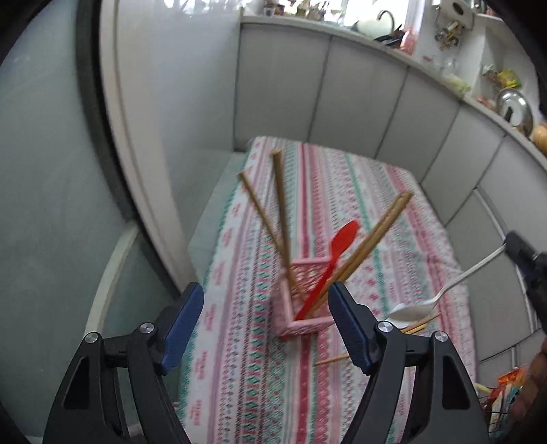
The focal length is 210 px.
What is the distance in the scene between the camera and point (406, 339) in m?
0.061

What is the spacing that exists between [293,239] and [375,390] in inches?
13.49

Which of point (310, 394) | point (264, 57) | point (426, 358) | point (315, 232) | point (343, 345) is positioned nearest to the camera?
point (426, 358)

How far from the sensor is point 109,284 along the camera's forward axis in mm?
161

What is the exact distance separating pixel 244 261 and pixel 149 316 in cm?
17.9

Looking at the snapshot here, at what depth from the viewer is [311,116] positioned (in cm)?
93.2

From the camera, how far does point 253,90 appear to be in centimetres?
86.2

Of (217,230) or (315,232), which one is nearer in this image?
(315,232)

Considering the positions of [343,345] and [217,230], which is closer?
[343,345]

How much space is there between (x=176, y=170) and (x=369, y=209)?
0.526m

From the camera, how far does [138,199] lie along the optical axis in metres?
0.197

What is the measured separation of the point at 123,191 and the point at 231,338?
0.227 meters

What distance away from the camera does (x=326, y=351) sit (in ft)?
0.861

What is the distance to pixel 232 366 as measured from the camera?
0.233 m

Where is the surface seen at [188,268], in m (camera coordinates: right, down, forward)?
(-0.162, 0.079, 0.407)

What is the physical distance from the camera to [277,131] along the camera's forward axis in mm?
1027

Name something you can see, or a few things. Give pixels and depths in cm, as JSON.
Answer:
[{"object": "red spoon", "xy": [333, 260], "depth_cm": 22.0}, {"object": "striped tablecloth", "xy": [342, 191], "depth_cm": 50.9}, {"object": "pink basket", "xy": [283, 307], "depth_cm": 20.8}]

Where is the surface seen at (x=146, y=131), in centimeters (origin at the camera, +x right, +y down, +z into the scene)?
(-13.0, -10.7, 18.1)
